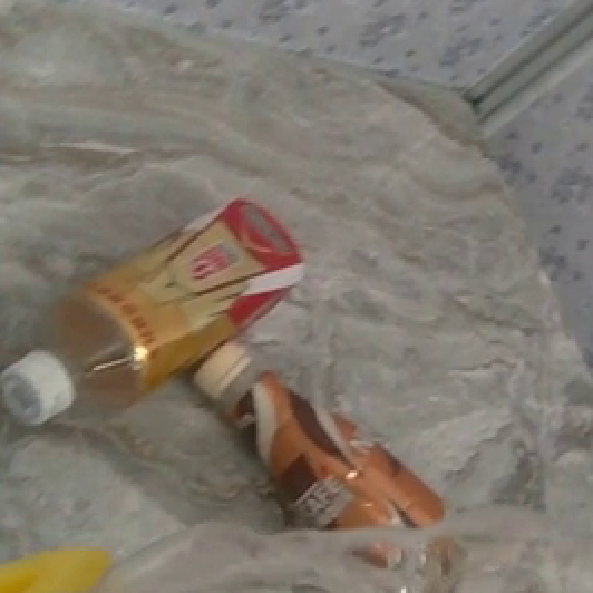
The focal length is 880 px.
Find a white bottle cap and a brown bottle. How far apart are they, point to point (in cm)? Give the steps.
White bottle cap: pixel (36, 386), depth ≈ 39.2 cm
Brown bottle: pixel (146, 319), depth ≈ 42.5 cm
Difference in the image plane ≈ 5.0 cm
Depth difference = 42.5 - 39.2 = 3.3 cm
Total distance = √(difference in the image plane² + depth difference²) = √(5.0² + 3.3²) = 6.0 cm
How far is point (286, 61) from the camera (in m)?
0.720
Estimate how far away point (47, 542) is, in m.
0.407
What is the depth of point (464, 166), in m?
0.830
